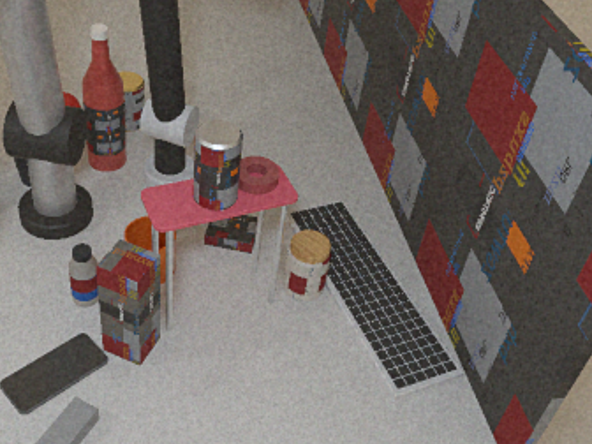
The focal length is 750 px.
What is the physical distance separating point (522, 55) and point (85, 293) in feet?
2.495

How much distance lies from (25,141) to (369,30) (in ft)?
2.438

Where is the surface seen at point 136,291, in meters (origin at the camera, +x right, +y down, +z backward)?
(-0.222, 0.097, -1.049)

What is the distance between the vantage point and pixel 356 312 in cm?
127.5

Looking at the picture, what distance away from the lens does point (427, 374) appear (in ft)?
3.939

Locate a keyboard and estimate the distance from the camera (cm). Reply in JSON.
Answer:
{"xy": [377, 303], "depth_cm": 129.5}

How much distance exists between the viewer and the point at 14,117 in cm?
120.0

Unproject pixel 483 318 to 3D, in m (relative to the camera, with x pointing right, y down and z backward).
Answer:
(0.289, 0.147, -1.155)

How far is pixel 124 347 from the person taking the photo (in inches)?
45.42

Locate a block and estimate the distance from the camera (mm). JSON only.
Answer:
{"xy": [59, 443], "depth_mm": 1032}

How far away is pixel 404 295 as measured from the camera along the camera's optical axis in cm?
131.7

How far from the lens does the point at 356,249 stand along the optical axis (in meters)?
1.385

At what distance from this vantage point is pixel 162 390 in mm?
1143

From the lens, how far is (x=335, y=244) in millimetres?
1389
